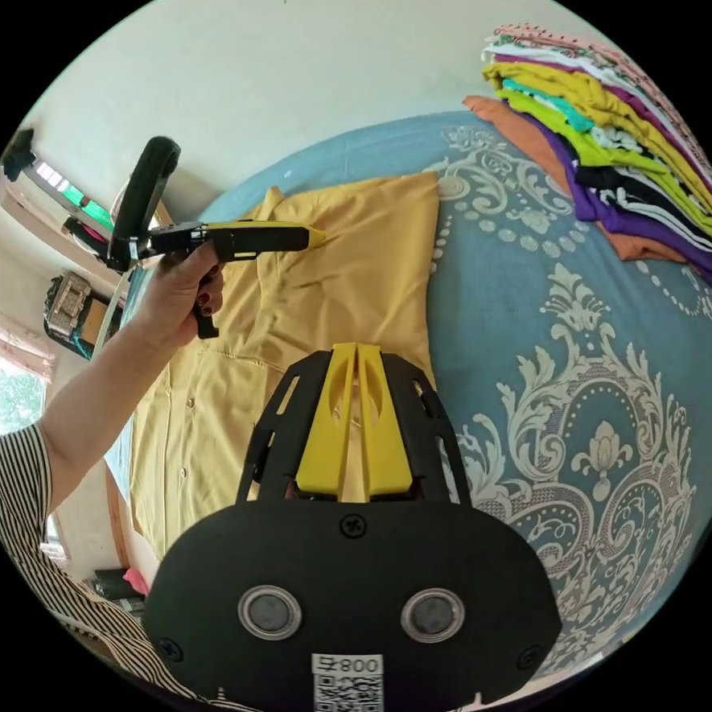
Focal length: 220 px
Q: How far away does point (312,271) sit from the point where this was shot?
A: 10.5 inches.
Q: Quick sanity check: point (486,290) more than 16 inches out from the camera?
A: No.
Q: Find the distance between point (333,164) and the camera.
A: 14.2 inches.
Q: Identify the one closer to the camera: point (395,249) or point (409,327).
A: Point (409,327).
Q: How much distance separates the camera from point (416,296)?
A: 7.5 inches.
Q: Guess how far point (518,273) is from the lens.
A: 6.9 inches.
